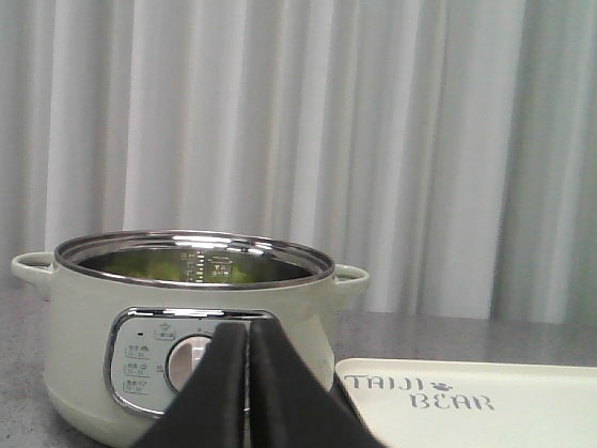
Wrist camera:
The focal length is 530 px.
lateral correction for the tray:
Right
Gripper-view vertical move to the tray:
Down
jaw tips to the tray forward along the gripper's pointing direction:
25 centimetres
